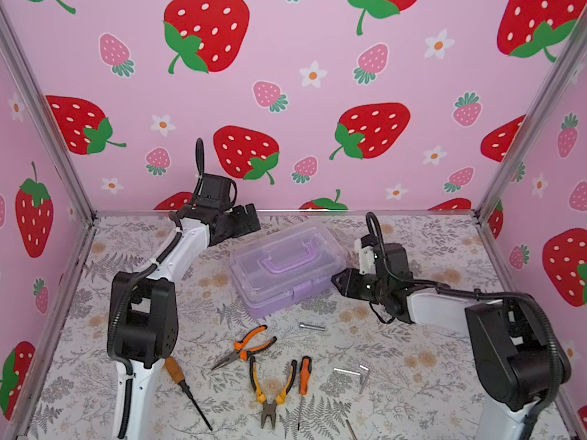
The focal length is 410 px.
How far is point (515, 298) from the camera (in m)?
0.563
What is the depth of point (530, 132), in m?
1.032
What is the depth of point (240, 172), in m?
1.171
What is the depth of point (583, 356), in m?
0.896
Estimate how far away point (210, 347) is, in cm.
96.9
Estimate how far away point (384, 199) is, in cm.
124.3
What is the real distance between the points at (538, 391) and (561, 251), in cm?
57.9
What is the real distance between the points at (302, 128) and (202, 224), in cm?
45.9
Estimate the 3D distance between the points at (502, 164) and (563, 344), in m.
0.493
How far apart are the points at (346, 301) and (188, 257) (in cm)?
49.0
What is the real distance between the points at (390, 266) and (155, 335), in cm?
45.5
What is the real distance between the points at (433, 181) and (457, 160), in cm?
8.5
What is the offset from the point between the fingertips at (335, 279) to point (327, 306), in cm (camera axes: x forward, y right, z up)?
3.0, -1.5, -6.8
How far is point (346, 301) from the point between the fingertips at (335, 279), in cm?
7.7
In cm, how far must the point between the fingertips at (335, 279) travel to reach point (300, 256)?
10.5
